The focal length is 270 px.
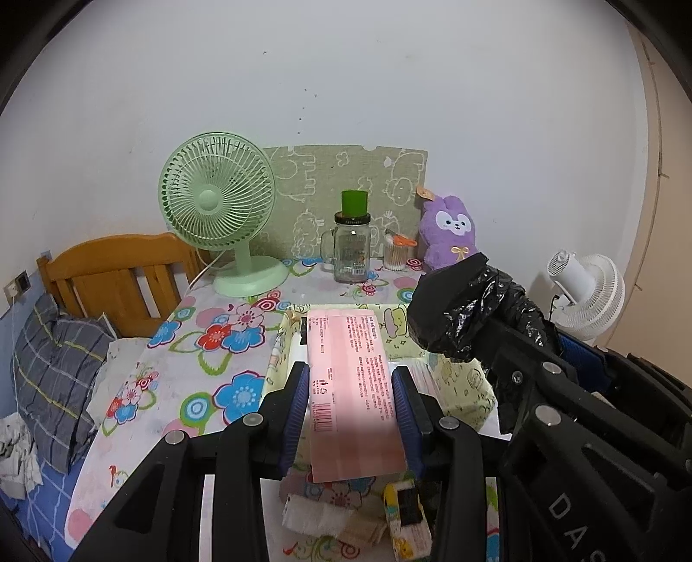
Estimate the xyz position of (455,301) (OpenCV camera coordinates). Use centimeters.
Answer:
(4.5, 0.0, 10.6)

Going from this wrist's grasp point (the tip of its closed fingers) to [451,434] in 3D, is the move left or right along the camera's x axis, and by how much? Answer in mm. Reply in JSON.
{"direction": "right", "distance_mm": 32}

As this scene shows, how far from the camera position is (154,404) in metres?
0.270

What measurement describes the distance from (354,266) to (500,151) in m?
0.502

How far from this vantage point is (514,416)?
8.1cm

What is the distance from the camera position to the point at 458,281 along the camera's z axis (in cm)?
10.7

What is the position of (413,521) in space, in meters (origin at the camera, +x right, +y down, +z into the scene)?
(0.049, 0.165, 0.145)

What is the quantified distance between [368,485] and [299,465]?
0.073 metres

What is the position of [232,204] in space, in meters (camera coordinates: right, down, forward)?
(-0.183, -0.155, 0.374)

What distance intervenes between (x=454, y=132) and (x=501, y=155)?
15.0cm

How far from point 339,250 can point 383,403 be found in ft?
1.433

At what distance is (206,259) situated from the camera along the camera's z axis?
625mm

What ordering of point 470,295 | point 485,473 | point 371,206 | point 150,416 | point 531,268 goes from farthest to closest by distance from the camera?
point 531,268, point 371,206, point 150,416, point 470,295, point 485,473

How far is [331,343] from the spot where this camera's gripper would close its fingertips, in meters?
0.016

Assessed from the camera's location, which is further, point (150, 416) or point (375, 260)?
point (375, 260)

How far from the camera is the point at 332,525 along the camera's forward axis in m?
0.167

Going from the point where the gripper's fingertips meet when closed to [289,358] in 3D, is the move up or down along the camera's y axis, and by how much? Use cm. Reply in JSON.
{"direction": "down", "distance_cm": 2.3}

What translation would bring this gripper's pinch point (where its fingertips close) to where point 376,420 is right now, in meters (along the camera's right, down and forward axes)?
(0.012, 0.015, -0.027)

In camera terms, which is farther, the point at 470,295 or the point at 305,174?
the point at 305,174

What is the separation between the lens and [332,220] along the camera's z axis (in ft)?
2.056

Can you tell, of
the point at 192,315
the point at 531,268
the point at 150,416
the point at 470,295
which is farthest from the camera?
the point at 531,268

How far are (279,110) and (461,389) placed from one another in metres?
0.627

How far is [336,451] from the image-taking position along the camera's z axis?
95 millimetres

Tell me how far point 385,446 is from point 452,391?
0.632 feet

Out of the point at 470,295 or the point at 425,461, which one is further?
the point at 470,295

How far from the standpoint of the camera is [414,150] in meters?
0.538

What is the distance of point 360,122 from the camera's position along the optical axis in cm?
49.9
